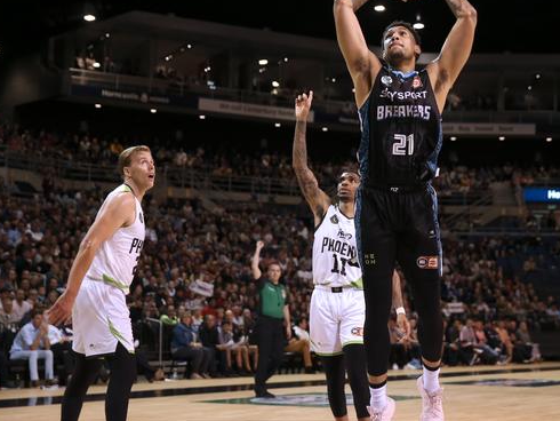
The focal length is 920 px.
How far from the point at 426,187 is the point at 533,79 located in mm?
38255

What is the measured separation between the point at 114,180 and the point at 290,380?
15.4 metres

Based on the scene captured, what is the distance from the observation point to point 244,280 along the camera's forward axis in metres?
22.3

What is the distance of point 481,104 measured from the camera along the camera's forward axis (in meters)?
39.8

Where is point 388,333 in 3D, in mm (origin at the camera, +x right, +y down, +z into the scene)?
(614, 698, 5178)

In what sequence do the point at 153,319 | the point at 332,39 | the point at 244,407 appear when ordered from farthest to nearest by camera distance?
the point at 332,39 → the point at 153,319 → the point at 244,407

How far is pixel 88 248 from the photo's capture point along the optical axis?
5510 mm

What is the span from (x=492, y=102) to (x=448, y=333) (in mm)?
19017

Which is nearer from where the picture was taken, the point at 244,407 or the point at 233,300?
the point at 244,407

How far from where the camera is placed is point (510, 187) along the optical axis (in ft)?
121

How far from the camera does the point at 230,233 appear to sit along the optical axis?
26.5 meters

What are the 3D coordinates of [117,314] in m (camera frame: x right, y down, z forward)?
(-1.01, 0.64, 5.67)

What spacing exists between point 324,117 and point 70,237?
59.2ft

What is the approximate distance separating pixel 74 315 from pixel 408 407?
571 cm

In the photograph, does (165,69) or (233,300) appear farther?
(165,69)

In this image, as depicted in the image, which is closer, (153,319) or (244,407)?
(244,407)

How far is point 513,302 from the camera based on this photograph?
91.4 feet

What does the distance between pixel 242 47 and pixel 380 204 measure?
103 feet

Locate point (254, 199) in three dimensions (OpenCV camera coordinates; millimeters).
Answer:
(-923, -389, 32919)

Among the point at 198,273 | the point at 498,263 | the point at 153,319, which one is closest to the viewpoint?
the point at 153,319

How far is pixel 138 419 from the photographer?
933cm

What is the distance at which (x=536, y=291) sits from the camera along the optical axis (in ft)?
100

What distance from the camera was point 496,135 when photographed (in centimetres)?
3870
